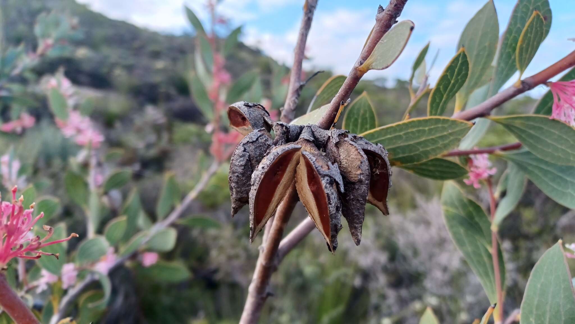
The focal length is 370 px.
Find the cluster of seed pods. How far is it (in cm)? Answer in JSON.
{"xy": [312, 169], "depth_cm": 8.8}
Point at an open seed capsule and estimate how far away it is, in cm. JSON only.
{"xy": [351, 179], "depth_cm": 9.1}
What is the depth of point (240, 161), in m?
0.094
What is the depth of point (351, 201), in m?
0.091
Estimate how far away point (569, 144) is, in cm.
12.3
